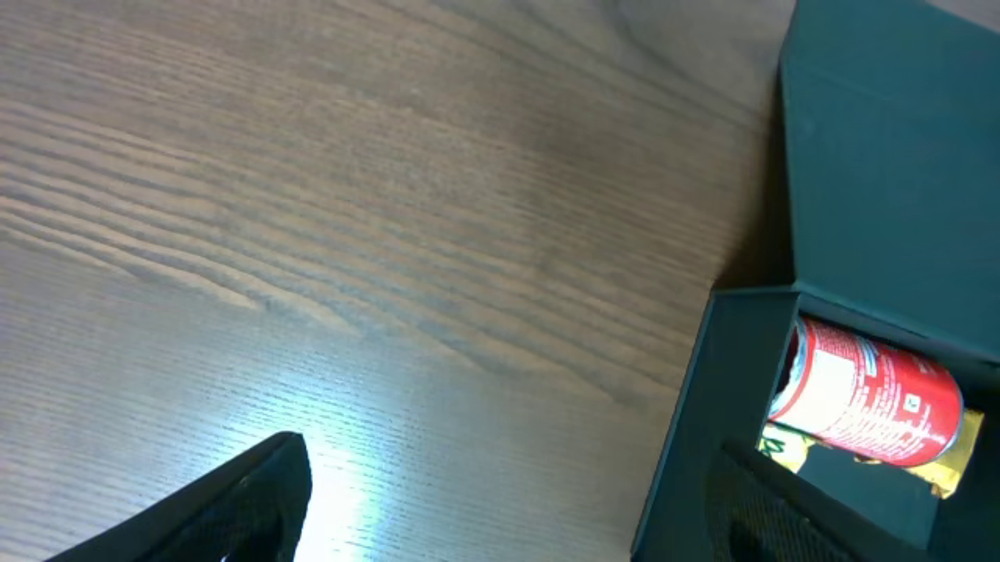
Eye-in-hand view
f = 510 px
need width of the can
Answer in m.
0.061 metres

